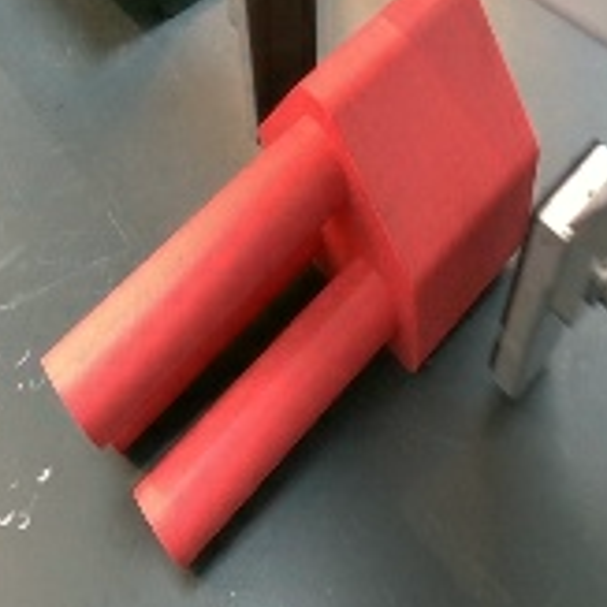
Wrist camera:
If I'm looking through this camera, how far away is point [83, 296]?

approximately 16.0 cm

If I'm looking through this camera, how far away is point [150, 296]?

approximately 10.5 cm

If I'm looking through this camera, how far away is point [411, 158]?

approximately 11.6 cm

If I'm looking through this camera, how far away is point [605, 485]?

approximately 11.9 cm

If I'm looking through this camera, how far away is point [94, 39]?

approximately 21.8 cm

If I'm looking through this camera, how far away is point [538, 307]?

approximately 11.2 cm

